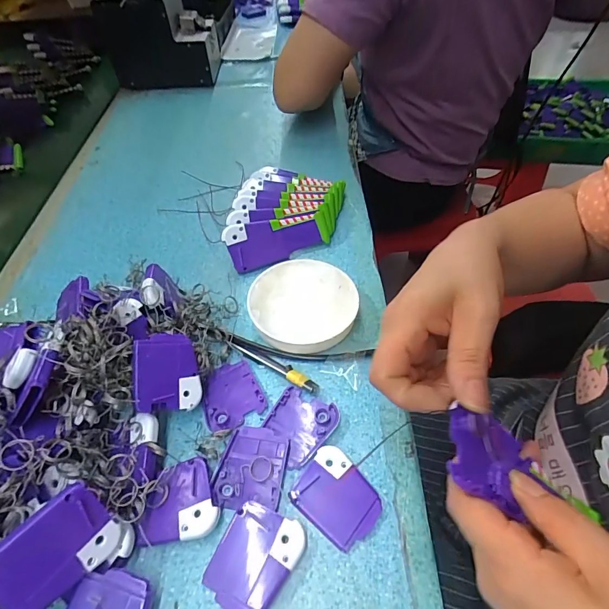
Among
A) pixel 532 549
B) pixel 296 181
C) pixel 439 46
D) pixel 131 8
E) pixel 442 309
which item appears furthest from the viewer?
pixel 131 8

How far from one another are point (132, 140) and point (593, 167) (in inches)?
46.27

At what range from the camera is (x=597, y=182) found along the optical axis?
0.319 m

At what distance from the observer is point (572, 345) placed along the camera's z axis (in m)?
0.634

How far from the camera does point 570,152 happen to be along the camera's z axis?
3.428 ft

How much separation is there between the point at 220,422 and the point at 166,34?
0.720m

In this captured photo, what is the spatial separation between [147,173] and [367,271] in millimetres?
356

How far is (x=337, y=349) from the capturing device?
1.169ft

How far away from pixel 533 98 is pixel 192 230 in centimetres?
114.1

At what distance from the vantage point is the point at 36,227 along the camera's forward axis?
1.614ft

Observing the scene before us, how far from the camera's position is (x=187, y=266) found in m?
0.441

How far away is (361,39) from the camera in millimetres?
535

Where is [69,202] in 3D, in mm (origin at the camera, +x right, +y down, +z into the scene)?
(-326, -141, 526)

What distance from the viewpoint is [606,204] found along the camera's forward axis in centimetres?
30.4

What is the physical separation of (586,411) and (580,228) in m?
0.170

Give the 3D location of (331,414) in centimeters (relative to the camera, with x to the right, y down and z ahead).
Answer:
(2.3, 9.3, 32.0)

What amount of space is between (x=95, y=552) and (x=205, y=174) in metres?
0.461

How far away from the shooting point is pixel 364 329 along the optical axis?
377 mm

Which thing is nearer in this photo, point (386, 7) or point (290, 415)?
point (290, 415)

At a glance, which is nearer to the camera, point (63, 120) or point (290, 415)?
point (290, 415)

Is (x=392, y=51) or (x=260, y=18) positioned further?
(x=260, y=18)

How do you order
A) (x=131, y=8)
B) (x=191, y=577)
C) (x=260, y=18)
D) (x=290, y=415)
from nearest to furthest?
(x=191, y=577) < (x=290, y=415) < (x=131, y=8) < (x=260, y=18)

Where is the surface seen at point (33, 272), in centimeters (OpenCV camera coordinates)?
(-31.2, -3.7, 43.8)
